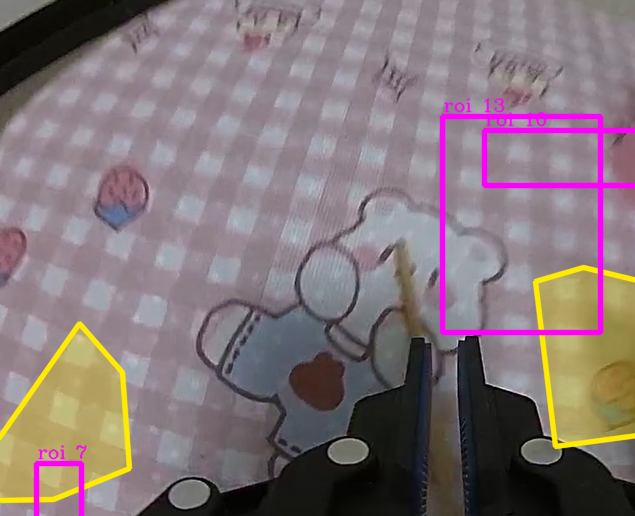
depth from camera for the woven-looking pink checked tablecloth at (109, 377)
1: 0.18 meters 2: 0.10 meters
1
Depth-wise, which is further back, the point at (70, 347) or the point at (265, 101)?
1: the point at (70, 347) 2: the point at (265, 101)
2
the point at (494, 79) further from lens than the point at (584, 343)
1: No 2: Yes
2
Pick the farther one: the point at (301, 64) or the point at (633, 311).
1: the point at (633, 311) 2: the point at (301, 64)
2
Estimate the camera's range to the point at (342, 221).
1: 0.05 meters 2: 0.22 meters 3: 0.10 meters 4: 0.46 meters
2
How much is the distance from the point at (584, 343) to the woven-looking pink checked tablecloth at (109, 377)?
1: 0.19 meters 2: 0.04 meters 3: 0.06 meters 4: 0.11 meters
1
